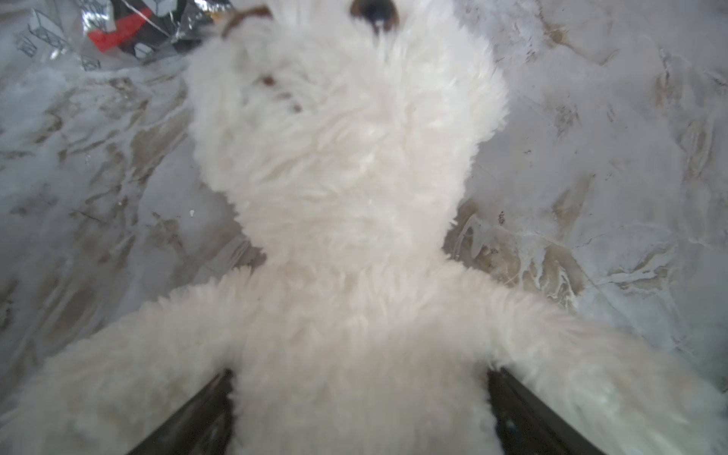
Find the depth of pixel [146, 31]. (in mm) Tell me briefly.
Depth: 136 millimetres.
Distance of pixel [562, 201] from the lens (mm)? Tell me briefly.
Roughly 210 millimetres from the viewpoint.
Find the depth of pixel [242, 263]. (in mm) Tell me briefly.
It's about 154 millimetres away.
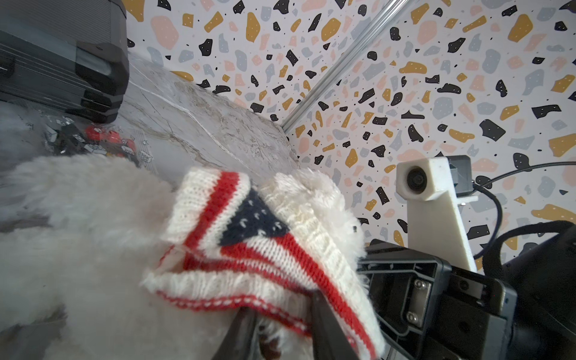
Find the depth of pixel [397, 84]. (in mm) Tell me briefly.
Depth: 659 millimetres.
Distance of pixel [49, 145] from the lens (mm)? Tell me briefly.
Roughly 211 millimetres from the viewpoint.
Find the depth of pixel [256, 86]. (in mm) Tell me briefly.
It's about 669 millimetres away.
